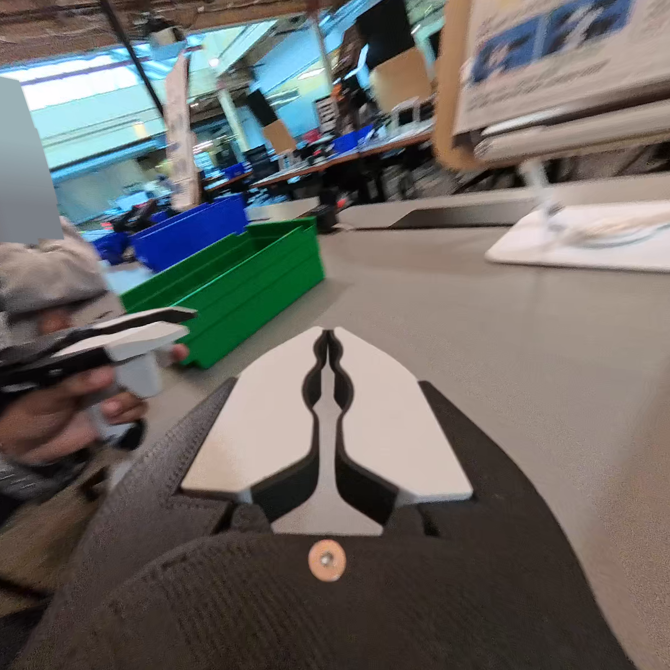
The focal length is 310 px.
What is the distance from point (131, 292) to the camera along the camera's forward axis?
50.7 centimetres

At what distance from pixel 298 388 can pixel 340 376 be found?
0.051 feet

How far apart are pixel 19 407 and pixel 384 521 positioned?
314 millimetres

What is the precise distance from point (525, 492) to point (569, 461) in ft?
0.57

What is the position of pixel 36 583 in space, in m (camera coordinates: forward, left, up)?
(1.037, 1.061, -0.884)

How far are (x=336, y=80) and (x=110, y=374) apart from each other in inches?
87.04

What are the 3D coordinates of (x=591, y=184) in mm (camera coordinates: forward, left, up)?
(526, -420, 246)

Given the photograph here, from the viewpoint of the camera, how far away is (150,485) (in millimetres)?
63

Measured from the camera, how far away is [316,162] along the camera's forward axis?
2.56m

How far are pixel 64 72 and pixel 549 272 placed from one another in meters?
7.44

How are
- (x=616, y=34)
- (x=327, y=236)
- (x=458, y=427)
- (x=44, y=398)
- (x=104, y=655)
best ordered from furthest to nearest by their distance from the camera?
(x=327, y=236), (x=616, y=34), (x=44, y=398), (x=458, y=427), (x=104, y=655)

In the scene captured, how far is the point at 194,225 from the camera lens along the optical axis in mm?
756

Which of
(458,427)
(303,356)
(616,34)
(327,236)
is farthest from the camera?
(327,236)

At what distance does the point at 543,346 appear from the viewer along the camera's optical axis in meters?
0.28

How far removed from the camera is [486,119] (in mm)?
336

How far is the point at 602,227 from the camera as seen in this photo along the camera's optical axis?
384 mm

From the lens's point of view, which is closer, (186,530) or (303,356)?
(186,530)

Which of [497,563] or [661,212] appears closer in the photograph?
[497,563]

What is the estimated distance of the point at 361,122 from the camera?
248.5cm

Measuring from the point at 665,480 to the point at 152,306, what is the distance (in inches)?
24.67

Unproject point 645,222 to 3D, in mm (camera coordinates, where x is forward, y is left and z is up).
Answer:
(364, -353, 127)

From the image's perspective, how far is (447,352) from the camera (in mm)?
308

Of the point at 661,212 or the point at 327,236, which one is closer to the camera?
the point at 661,212
